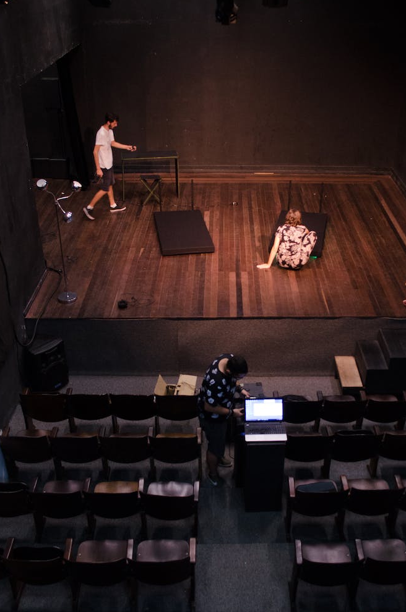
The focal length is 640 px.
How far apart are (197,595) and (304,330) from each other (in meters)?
3.40

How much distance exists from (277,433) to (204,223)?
4.98 m

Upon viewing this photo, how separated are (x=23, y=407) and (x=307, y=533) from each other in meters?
2.84

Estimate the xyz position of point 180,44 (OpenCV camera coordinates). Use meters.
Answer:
(-0.38, -4.39, 10.97)

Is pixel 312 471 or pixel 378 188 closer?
pixel 312 471

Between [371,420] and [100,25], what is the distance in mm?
8243

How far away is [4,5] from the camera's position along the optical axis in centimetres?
676

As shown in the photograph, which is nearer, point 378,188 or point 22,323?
point 22,323

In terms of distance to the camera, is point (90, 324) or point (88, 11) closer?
point (90, 324)

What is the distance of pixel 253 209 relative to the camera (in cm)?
1012

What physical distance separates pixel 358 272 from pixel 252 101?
15.1 ft

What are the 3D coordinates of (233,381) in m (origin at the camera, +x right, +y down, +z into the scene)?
(0.24, 0.59, 4.96)

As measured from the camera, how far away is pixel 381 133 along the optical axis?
11.4 m

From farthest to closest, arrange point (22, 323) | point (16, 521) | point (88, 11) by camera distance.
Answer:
point (88, 11)
point (22, 323)
point (16, 521)

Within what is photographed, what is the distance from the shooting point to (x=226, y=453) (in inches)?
229

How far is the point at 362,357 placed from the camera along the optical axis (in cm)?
676

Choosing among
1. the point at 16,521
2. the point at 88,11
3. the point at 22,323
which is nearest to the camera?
the point at 16,521

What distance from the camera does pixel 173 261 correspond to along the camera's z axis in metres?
8.46

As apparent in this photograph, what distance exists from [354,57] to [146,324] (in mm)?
6689

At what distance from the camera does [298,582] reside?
464 cm

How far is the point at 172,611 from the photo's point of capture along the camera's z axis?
4398 mm

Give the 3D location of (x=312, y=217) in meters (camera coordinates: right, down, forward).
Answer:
(1.62, -1.29, 9.40)

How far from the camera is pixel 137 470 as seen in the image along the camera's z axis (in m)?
5.69
